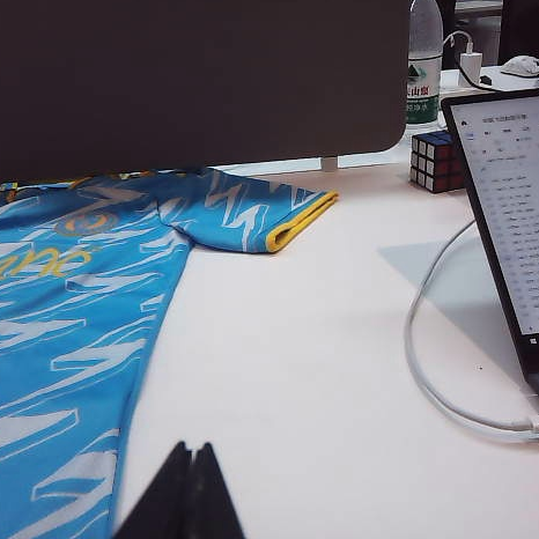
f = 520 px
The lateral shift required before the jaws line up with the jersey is 20.3 centimeters to the left.
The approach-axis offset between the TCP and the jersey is 31.5 centimeters.
